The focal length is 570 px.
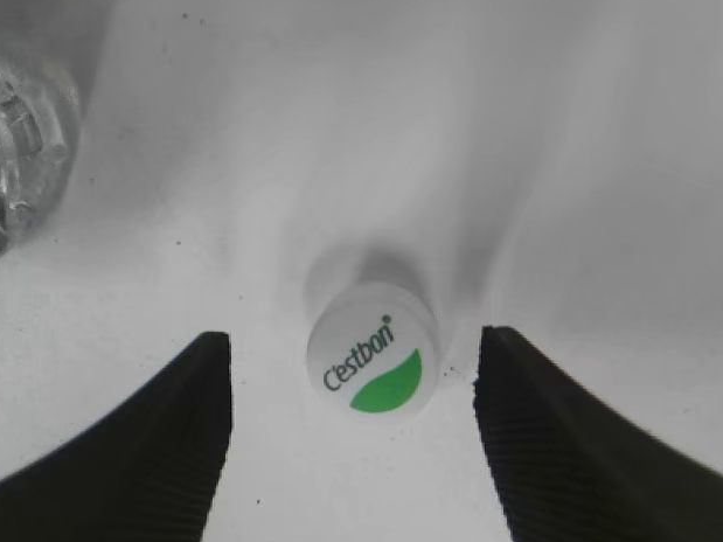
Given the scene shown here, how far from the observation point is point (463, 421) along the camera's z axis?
14.2 centimetres

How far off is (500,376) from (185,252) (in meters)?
0.084

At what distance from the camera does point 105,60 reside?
0.135 m

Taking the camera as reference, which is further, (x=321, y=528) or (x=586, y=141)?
(x=321, y=528)

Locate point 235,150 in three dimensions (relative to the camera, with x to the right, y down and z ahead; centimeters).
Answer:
(-3.0, -2.9, 13.5)

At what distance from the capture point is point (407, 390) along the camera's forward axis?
12.7 centimetres

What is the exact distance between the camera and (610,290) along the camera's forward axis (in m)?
0.127

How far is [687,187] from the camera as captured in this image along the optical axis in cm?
11.8

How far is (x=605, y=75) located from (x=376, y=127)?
0.158 ft

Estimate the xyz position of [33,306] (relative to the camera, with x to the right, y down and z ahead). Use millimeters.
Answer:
(-89, 10, 157)

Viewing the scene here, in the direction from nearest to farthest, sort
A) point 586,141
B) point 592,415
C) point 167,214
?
1. point 592,415
2. point 586,141
3. point 167,214

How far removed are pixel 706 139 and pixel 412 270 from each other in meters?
0.066

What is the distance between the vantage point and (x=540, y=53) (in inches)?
4.60

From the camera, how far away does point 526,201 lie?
12.5cm

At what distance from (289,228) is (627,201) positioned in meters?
0.075

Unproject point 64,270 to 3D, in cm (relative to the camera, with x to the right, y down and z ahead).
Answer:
(-7.8, 0.0, 15.2)

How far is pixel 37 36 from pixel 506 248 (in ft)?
0.399

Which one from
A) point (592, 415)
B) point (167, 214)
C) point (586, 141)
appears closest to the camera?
point (592, 415)

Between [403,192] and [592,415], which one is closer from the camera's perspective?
[592,415]

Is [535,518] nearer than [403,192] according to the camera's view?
Yes

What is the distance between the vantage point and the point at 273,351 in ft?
0.482

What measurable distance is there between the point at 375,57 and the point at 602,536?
9.8 centimetres

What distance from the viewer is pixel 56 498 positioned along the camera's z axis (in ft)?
0.217
